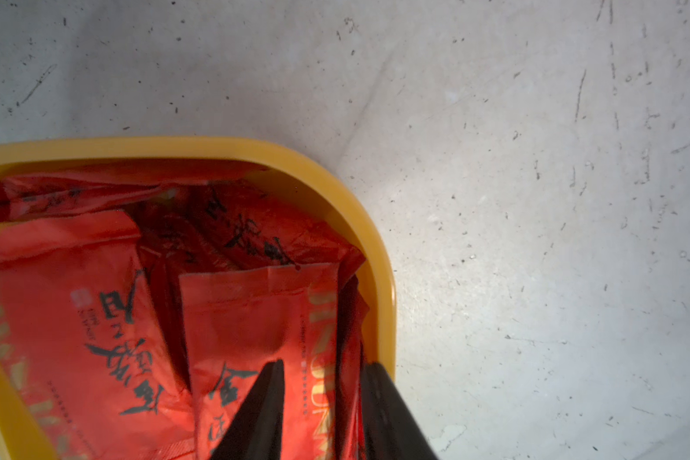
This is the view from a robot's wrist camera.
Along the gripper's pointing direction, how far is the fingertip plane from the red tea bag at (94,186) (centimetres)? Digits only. 2.5
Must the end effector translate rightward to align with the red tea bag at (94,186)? no
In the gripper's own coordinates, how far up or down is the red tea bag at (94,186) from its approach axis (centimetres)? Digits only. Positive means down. -5.2
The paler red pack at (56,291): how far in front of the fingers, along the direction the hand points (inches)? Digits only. 0.4
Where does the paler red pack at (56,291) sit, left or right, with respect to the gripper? left
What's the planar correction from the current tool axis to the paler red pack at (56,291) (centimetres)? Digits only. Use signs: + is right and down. (-8.5, -2.5)
